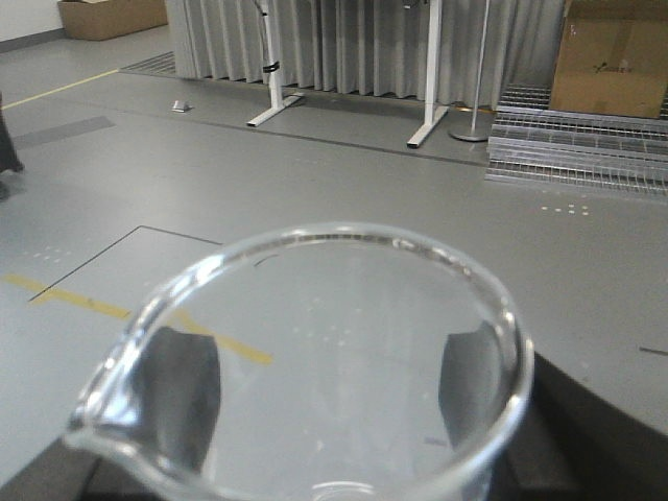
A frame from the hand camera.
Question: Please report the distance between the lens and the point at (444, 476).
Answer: Somewhere near 0.09m.

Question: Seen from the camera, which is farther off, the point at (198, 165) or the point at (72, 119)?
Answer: The point at (72, 119), I'd say.

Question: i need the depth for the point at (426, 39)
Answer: I'd say 3.15m.

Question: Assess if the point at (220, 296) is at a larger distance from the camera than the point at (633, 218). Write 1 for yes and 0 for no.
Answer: 0

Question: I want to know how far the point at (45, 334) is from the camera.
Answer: 1.62m.

